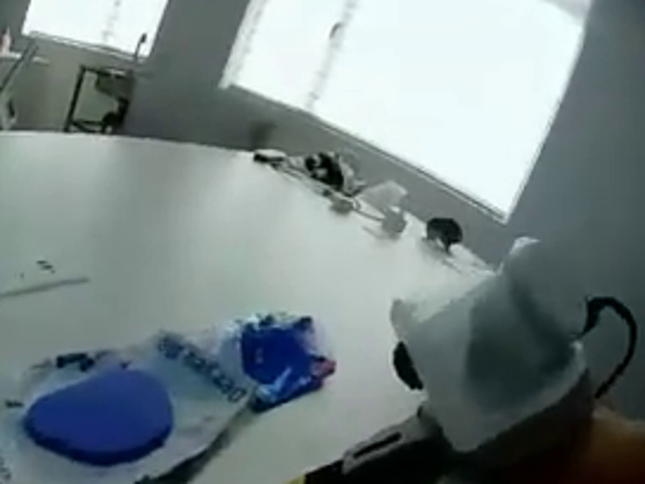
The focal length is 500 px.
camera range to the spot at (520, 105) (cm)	220.7
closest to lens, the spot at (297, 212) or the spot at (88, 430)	spot at (88, 430)
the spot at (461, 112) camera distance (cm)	234.4
